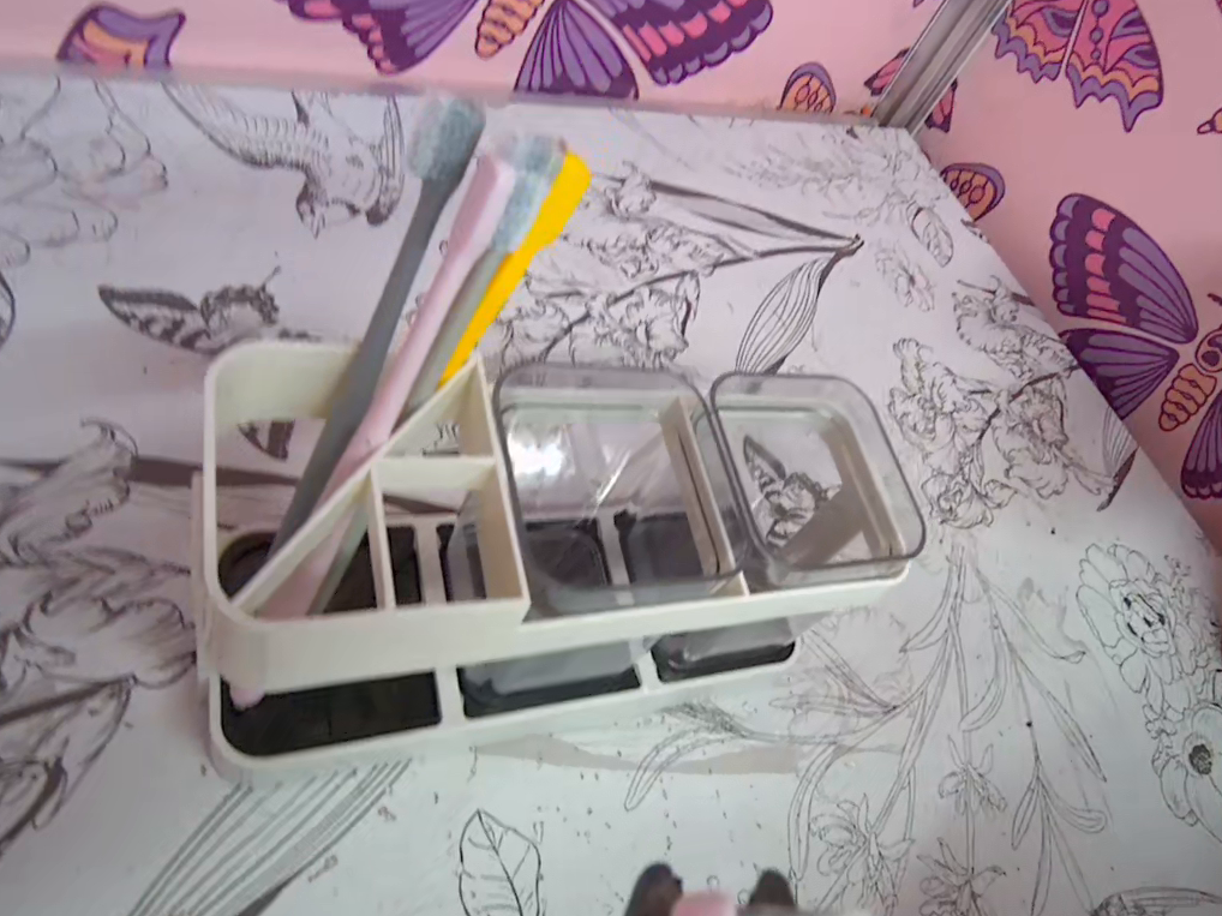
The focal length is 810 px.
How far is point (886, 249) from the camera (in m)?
0.611
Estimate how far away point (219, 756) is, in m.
0.251
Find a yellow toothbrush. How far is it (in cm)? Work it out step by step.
Pixel: (575, 179)
Edges: (459, 371), (583, 161)
Span in pixels = √((583 − 459)² + (371 − 161)²) = 244 px
Physical span ≈ 6.5 cm
Distance from the camera = focal length × physical span ÷ span in pixels = 810 × 6.5 ÷ 244 = 21.6 cm
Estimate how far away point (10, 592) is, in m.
0.253
